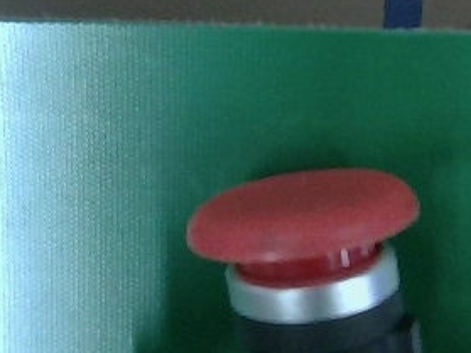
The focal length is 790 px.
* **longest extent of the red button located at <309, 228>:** 4 cm.
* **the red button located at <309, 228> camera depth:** 13 cm.
